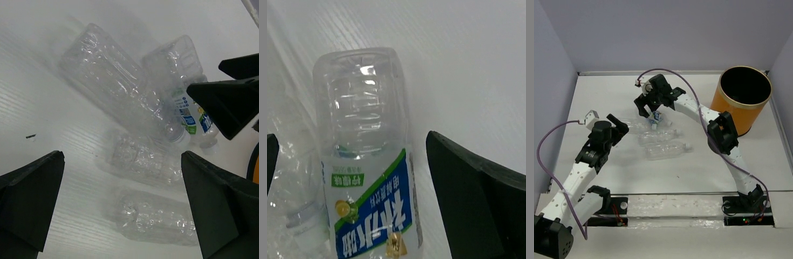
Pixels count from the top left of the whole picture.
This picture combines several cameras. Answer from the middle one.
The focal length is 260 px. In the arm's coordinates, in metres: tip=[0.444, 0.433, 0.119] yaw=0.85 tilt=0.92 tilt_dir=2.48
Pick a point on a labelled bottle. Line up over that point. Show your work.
Labelled bottle: pixel (366, 206)
Going straight down, the gripper lands at: (354, 134)
Error right in the picture ≈ 0.007 m
Error up in the picture ≈ -0.046 m
Picture right, in the arm's axes = (cos(yaw), sin(yaw)) = (cos(0.85), sin(0.85)) = (0.660, 0.751)
Picture up, in the arm's axes = (-sin(yaw), cos(yaw)) = (-0.751, 0.660)
Move = error right × picture right + error up × picture up = 0.007 × (0.660, 0.751) + (-0.046) × (-0.751, 0.660) = (0.039, -0.025) m
Goal = tip + move = (0.444, 0.433) + (0.039, -0.025) = (0.483, 0.408) m
Length of the move = √(0.039² + (-0.025)²) = 0.046 m
Lined up to begin with (within 0.02 m)? 0.046 ≥ 0.02, so no
